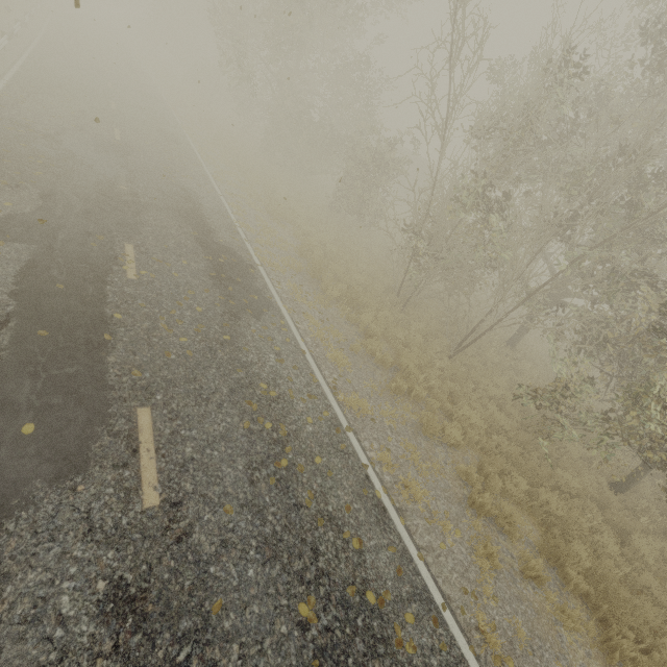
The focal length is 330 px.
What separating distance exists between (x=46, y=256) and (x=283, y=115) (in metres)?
19.5

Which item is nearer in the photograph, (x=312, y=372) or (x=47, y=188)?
(x=312, y=372)

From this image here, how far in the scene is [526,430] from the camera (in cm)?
1059

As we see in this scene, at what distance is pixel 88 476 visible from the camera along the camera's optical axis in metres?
4.00

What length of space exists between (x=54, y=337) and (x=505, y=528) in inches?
349

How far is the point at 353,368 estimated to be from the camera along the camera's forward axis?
350 inches

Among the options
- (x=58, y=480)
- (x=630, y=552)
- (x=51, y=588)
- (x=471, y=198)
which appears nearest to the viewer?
(x=51, y=588)

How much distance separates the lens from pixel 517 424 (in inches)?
386

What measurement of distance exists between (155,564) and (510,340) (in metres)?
15.3

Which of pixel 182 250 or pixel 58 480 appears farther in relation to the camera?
pixel 182 250

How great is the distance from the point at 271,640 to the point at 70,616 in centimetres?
197

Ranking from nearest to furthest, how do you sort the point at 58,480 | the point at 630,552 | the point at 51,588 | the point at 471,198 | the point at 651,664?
1. the point at 51,588
2. the point at 58,480
3. the point at 651,664
4. the point at 630,552
5. the point at 471,198

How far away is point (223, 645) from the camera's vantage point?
340cm

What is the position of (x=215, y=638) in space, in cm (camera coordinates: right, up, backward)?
(-121, -312, -342)

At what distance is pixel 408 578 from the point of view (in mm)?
4922

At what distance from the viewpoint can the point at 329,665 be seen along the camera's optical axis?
3.68 meters

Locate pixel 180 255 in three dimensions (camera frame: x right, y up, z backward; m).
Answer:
(-4.02, 2.04, -8.78)

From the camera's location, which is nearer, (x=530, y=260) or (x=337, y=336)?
(x=337, y=336)

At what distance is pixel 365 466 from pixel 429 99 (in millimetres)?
9828

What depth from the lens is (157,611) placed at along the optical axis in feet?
11.1

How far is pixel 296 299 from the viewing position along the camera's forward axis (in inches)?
409

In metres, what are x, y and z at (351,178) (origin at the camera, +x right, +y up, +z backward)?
(1.05, 8.93, -19.23)
